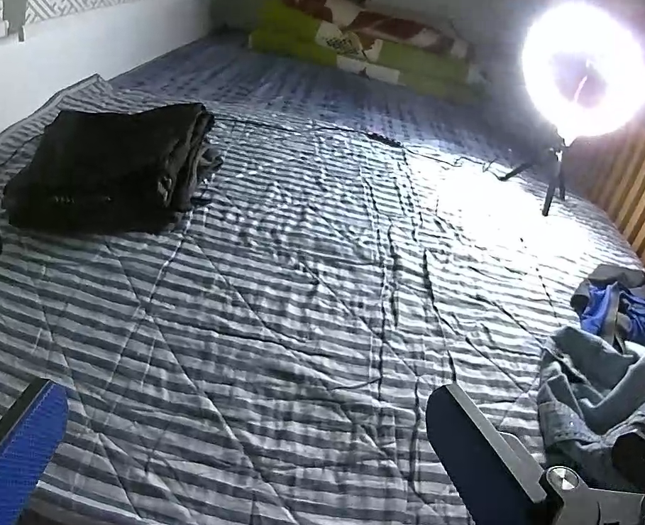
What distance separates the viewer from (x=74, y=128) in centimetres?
51.7

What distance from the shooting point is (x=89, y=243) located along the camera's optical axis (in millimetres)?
449

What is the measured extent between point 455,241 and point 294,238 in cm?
29.4

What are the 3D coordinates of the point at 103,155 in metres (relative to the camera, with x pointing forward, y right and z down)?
(0.495, -0.275, -0.137)

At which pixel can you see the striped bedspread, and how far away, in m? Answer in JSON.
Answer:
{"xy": [281, 310], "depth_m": 0.444}

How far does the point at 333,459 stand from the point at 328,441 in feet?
0.06

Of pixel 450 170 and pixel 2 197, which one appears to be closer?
pixel 2 197

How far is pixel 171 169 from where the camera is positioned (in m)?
0.52

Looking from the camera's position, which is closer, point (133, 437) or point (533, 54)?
point (133, 437)

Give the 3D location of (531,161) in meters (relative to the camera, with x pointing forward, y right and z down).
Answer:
(1.197, 0.647, -0.295)

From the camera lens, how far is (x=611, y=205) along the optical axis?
3.484 ft

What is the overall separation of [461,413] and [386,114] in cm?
121.8

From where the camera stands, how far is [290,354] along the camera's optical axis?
39.5 centimetres

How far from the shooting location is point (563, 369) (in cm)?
49.8

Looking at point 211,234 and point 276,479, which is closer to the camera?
point 276,479

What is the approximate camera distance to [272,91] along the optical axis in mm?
1180

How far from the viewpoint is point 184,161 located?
1.802 ft

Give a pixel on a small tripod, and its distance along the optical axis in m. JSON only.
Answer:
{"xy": [586, 76], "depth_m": 0.804}

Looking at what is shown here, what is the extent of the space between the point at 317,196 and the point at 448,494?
476 millimetres
